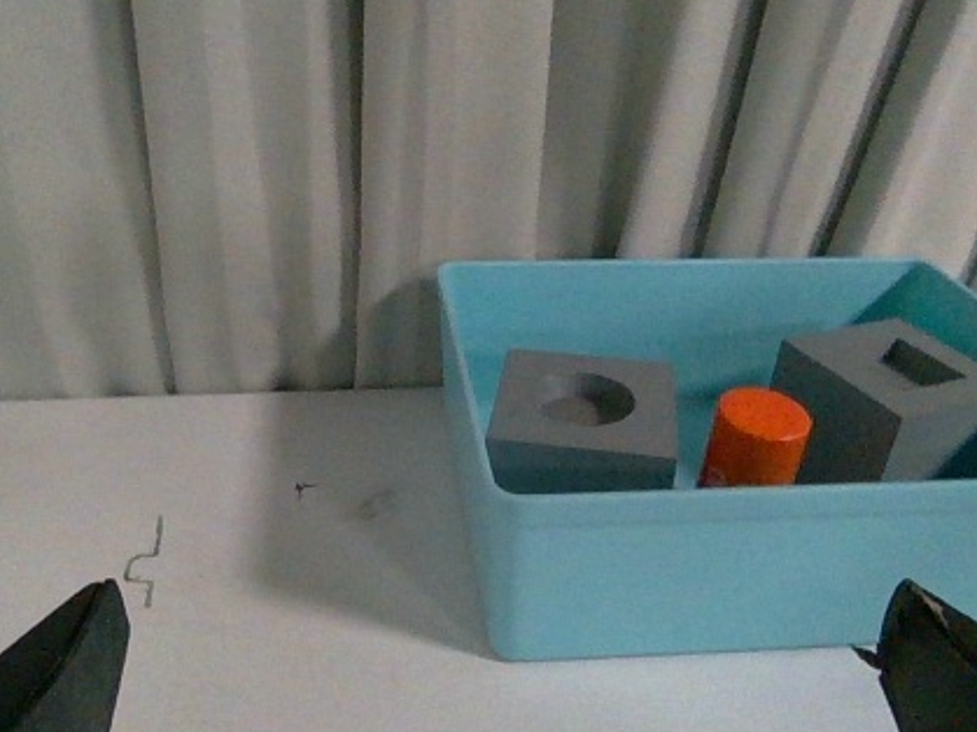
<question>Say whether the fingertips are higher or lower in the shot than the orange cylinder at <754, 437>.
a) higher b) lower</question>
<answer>b) lower</answer>
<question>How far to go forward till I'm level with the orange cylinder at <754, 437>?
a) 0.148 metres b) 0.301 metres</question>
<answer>b) 0.301 metres</answer>
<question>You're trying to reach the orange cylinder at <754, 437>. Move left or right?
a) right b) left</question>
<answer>a) right</answer>
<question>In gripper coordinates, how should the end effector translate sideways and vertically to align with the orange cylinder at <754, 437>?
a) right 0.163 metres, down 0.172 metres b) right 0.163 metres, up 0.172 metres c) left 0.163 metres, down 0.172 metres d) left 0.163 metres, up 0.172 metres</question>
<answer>a) right 0.163 metres, down 0.172 metres</answer>
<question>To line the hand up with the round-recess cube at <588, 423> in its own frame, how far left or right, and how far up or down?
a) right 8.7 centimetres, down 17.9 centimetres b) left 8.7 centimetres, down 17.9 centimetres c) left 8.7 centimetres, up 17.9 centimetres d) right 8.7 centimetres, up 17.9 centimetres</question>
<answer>a) right 8.7 centimetres, down 17.9 centimetres</answer>
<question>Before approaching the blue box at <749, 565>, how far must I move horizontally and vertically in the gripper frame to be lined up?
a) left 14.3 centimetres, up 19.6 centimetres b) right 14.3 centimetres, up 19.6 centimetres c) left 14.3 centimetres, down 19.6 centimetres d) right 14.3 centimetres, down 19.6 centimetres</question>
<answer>d) right 14.3 centimetres, down 19.6 centimetres</answer>
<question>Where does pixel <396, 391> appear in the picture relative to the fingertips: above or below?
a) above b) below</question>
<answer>a) above</answer>
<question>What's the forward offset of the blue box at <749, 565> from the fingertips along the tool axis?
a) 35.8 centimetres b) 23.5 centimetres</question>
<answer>b) 23.5 centimetres</answer>
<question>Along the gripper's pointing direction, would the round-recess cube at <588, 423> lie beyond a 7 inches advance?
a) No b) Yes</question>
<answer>b) Yes</answer>
